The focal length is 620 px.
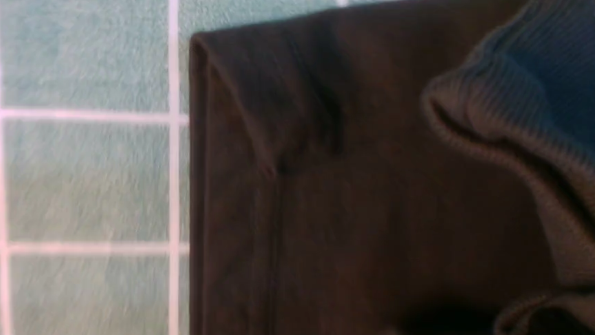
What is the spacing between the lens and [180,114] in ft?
0.610

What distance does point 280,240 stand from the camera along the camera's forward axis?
0.615ft

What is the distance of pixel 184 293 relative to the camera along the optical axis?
0.193m

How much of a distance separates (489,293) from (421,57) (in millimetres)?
76

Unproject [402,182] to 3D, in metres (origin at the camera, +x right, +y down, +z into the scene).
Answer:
(0.032, 0.004, 0.188)

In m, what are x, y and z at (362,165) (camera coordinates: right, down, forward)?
(0.020, -0.001, 0.187)

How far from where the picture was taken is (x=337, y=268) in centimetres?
18.9

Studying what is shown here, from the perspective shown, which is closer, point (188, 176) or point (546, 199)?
point (546, 199)

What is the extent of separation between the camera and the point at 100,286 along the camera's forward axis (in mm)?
191

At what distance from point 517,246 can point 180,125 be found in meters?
0.109

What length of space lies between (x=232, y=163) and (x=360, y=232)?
0.143 ft

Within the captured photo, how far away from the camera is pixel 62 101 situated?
18.3 cm

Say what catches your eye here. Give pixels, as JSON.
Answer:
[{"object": "ribbed cuff", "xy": [566, 176]}]

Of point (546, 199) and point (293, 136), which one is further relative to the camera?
point (293, 136)

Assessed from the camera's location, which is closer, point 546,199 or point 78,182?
point 546,199

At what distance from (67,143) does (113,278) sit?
0.042 m

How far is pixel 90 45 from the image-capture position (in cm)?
18.1

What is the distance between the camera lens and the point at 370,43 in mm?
182
